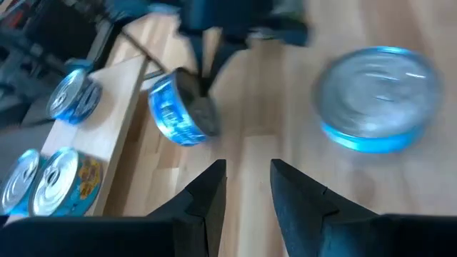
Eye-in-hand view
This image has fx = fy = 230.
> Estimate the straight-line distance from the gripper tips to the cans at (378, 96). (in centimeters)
13.3
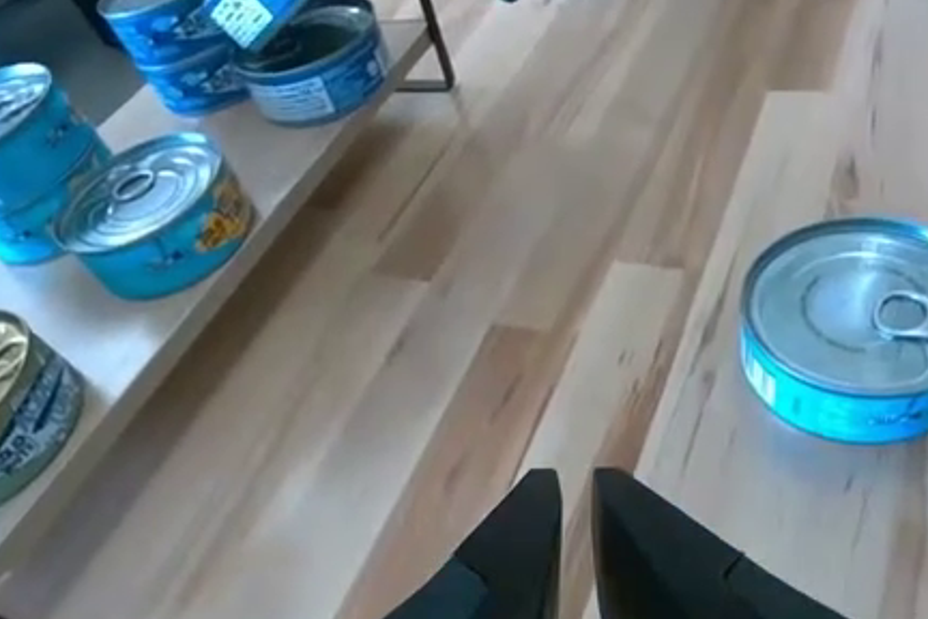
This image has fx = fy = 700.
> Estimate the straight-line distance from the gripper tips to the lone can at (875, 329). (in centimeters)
17.9
